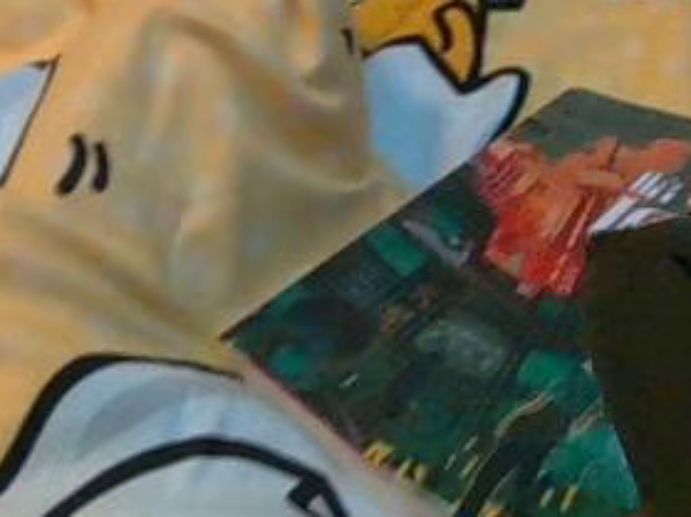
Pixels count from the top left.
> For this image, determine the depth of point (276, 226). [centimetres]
33.4 cm.
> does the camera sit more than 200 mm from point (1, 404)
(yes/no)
Yes.
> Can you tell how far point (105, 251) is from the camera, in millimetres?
297 mm.
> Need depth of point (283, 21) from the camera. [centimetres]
33.9 cm.
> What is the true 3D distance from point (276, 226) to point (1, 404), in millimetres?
110 mm.
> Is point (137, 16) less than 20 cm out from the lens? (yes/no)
No.
